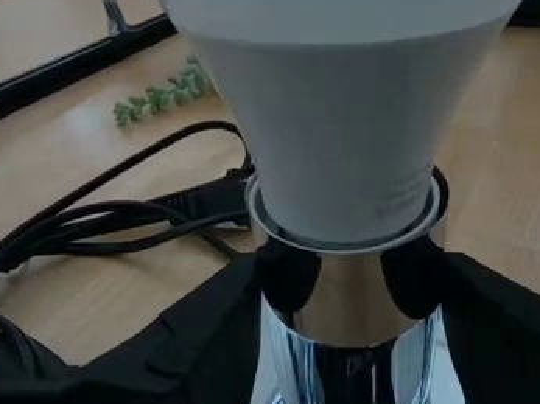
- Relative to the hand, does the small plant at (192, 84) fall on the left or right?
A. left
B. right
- A
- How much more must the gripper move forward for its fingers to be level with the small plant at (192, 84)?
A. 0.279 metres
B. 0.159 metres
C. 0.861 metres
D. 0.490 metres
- A
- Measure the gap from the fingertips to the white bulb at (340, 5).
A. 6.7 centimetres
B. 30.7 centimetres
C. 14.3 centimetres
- A
